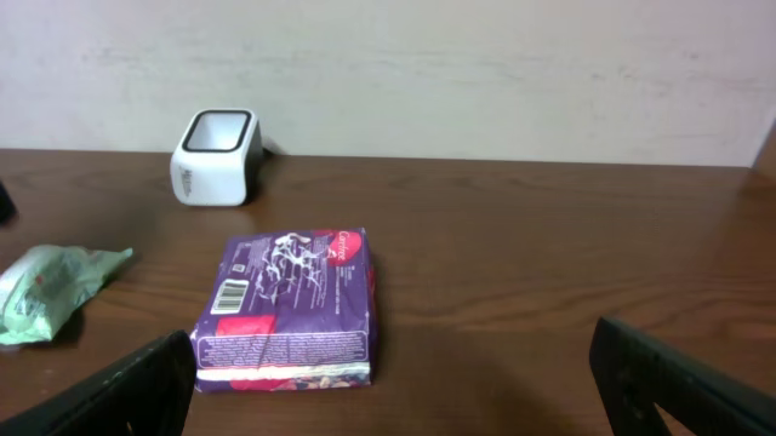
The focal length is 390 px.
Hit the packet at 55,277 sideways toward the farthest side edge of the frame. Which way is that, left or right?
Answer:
right
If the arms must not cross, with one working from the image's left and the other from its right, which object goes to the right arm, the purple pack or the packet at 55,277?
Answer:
the purple pack
